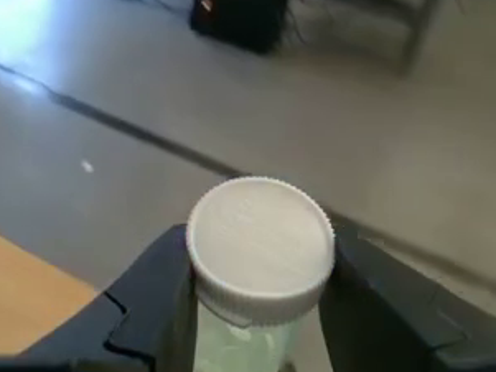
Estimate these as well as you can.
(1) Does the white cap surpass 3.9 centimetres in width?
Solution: No
